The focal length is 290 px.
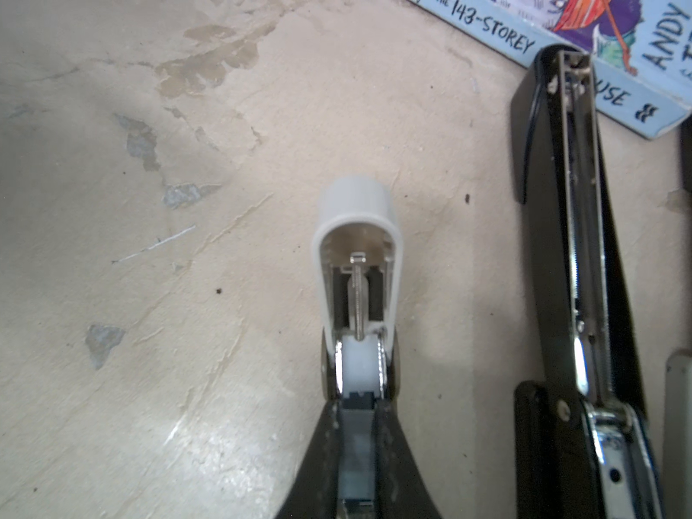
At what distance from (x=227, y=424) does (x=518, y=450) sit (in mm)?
115

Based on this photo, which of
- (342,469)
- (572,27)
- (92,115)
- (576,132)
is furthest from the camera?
(92,115)

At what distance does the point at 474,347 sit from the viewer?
0.122 metres

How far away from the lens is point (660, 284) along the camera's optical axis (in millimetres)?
124

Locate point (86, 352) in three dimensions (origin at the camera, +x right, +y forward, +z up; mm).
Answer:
(-112, 131, -37)

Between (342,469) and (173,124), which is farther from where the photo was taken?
(173,124)

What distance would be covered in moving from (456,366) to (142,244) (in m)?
0.152

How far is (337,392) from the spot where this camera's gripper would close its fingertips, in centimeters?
1.1

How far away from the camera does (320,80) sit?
160mm

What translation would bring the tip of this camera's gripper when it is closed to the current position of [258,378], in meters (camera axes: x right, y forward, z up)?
(-0.039, 0.029, 0.003)

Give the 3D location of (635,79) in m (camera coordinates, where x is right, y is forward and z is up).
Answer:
(0.132, 0.126, 0.076)

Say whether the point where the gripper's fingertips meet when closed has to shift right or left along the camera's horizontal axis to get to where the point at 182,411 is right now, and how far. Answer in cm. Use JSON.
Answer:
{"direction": "left", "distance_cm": 7.0}

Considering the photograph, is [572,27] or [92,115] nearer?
[572,27]

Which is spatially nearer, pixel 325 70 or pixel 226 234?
pixel 226 234

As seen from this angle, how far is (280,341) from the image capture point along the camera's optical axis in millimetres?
127

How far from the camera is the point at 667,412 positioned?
110mm

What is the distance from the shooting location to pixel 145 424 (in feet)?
0.402

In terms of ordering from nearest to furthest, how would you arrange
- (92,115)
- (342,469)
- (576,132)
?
(342,469) < (576,132) < (92,115)

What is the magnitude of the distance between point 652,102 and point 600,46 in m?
0.034

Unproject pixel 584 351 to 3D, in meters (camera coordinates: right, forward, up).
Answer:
(0.080, 0.095, -0.029)

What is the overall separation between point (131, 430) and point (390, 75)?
197 millimetres

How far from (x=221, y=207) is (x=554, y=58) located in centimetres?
16.4

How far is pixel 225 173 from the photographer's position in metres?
0.149

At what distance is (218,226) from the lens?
0.466 ft

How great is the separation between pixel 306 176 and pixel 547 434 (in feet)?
0.464

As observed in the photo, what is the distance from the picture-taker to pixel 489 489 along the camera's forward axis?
0.110 m

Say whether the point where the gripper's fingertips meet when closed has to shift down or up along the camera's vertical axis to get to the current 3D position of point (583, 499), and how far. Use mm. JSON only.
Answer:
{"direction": "down", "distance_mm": 19}
